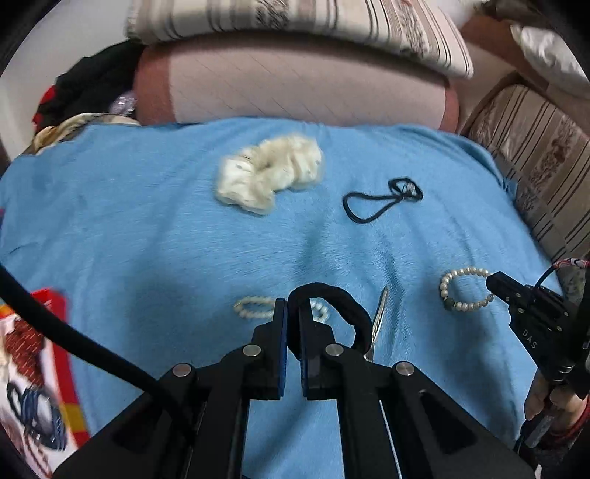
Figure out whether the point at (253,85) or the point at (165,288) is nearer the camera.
The point at (165,288).

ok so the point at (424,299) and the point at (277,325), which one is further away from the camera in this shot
The point at (424,299).

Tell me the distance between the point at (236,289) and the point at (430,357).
0.200m.

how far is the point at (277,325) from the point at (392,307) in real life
0.149m.

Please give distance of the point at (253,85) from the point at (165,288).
0.366m.

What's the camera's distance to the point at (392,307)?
0.199m.

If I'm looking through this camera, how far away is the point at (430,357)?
0.175m.

